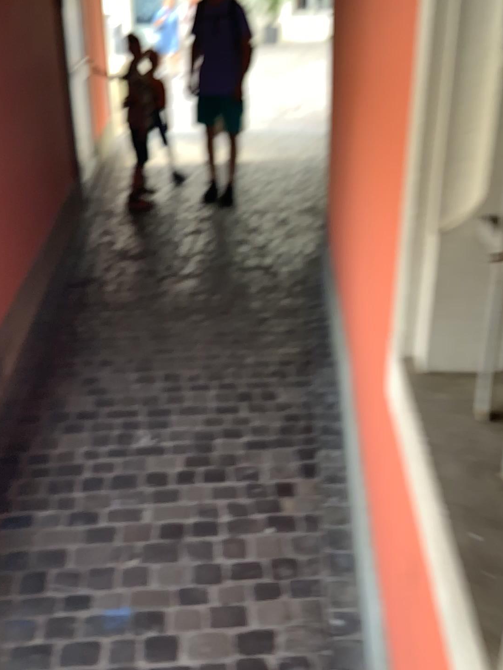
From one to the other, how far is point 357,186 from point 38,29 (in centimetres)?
289

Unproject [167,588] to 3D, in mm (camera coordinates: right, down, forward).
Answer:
(-231, 695, 2060)

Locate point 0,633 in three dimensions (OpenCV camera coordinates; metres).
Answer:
(-0.64, 0.76, 1.93)

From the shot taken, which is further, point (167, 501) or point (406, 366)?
point (167, 501)

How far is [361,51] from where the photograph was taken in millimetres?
2629

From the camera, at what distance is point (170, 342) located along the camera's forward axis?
11.6 ft

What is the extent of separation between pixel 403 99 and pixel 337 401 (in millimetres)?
1753

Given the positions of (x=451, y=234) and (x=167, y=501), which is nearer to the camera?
(x=451, y=234)

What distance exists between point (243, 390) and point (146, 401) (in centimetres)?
40

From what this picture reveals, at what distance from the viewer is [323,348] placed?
347 cm

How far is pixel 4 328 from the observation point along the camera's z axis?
327 centimetres

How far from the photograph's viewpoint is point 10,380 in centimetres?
316

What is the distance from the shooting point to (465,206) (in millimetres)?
1215

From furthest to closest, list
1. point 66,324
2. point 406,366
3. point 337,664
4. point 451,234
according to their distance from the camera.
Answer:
1. point 66,324
2. point 337,664
3. point 406,366
4. point 451,234

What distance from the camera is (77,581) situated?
209 cm

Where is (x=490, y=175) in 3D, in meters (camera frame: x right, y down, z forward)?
(0.37, -0.25, 1.16)

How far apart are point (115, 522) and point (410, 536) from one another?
1235 mm

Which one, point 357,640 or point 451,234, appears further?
point 357,640

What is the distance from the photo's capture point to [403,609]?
54.6 inches

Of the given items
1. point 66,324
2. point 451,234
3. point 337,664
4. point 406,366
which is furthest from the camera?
point 66,324

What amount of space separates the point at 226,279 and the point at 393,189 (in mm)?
2728

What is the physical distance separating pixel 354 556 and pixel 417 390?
3.38 ft

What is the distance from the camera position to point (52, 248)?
4.65 meters
